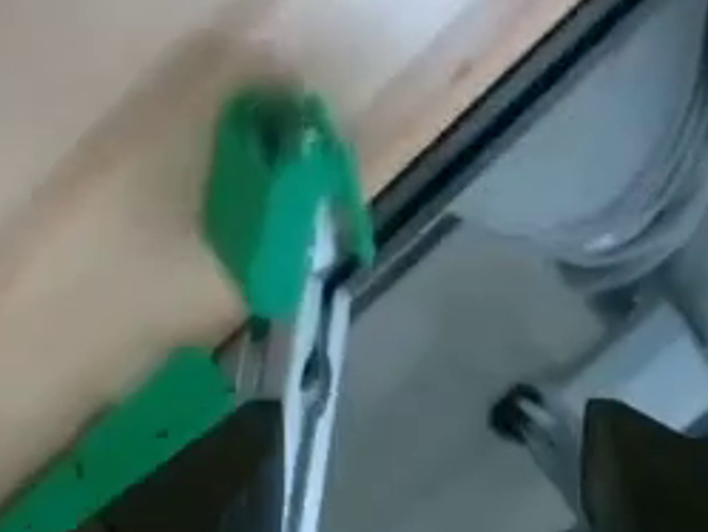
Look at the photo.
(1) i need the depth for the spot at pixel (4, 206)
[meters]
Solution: 0.138
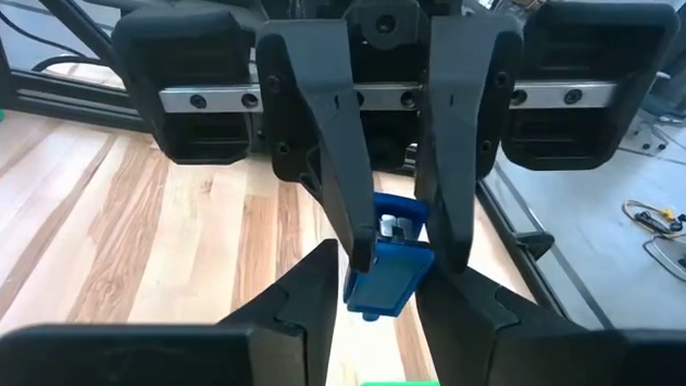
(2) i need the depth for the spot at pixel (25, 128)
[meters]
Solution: 0.444
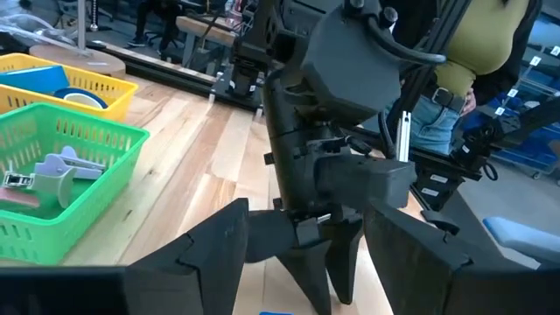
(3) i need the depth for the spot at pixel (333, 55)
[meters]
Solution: 0.160
